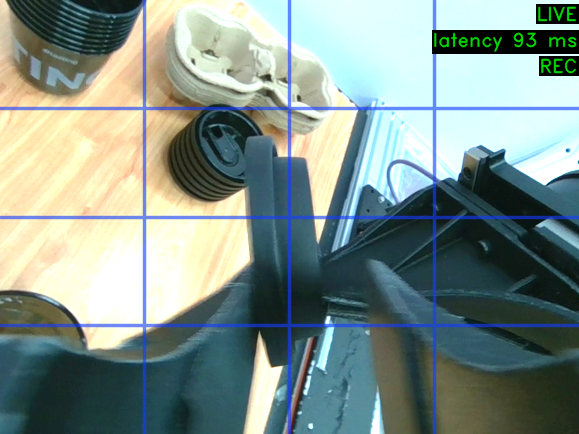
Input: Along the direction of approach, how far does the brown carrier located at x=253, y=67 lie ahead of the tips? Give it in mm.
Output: around 352 millimeters
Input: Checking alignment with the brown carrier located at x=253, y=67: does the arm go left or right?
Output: left
